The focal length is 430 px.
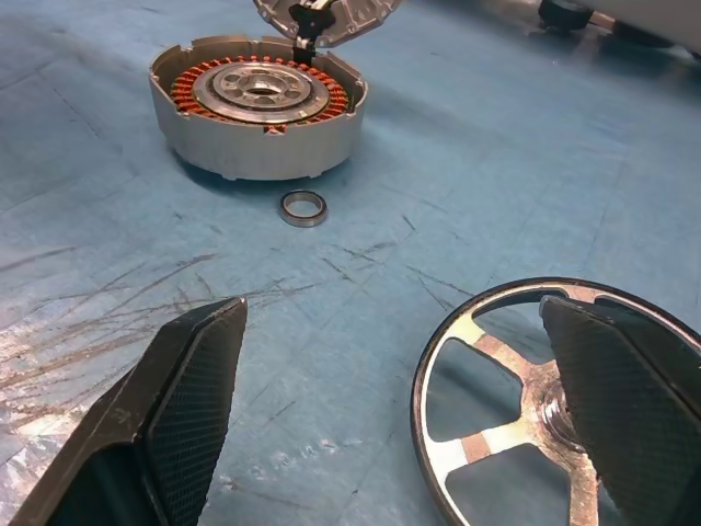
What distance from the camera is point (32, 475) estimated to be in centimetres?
10.7

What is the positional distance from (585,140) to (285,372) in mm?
257

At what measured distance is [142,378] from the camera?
0.066m

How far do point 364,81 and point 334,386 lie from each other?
0.482 ft

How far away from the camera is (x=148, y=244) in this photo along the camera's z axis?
0.164 metres

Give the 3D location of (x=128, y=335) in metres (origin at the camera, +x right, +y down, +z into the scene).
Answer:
(-0.069, 0.023, 0.137)

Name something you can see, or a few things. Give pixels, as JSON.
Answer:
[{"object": "small metal ring", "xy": [302, 209]}]

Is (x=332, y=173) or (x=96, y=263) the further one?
(x=332, y=173)

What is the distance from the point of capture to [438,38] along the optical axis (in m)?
0.373

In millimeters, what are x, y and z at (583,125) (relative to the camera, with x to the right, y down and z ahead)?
(165, -96, 299)

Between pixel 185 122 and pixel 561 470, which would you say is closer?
pixel 561 470

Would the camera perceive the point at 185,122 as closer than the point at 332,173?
Yes

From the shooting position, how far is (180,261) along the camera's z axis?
0.528 ft

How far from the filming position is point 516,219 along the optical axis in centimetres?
21.1

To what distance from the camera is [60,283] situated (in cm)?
14.7

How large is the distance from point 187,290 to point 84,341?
1.38 inches

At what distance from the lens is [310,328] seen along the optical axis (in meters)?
0.150

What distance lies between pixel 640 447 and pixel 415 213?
14.5 centimetres
